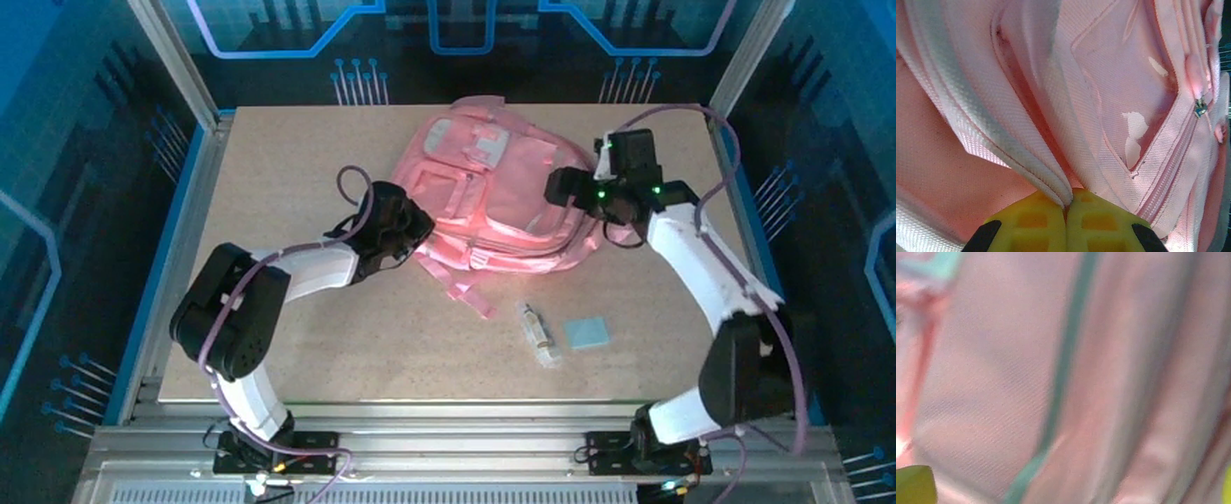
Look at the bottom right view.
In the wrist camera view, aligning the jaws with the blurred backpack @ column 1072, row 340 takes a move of 0.2cm left and 0.3cm up.
